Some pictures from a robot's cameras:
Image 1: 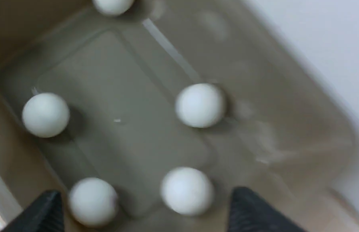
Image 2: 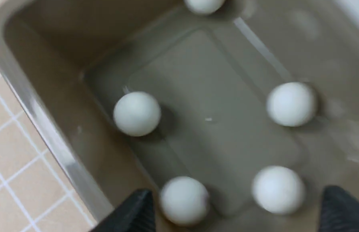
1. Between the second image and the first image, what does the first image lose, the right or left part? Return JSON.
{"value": "left"}
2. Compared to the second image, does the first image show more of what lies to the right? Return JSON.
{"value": "yes"}
